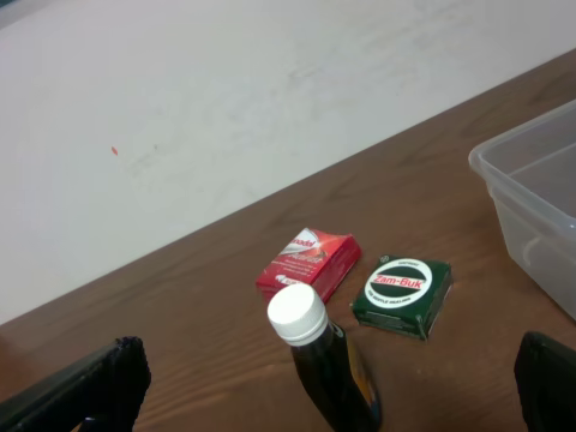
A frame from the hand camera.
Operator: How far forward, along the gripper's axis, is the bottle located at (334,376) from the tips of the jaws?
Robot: 9 centimeters
